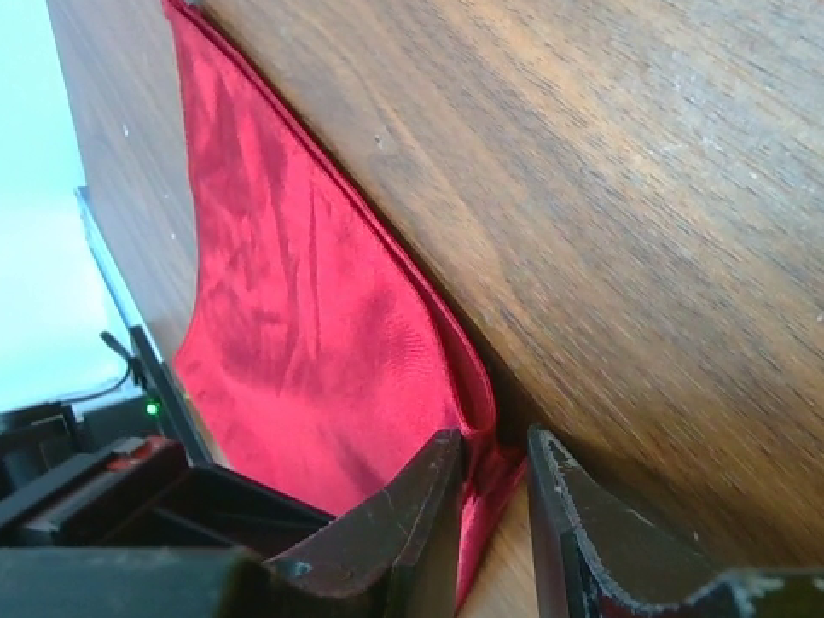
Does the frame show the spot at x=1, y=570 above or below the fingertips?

below

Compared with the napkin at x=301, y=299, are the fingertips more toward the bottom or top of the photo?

bottom

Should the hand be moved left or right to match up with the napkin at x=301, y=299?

left

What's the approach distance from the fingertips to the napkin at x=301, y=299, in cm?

8.7

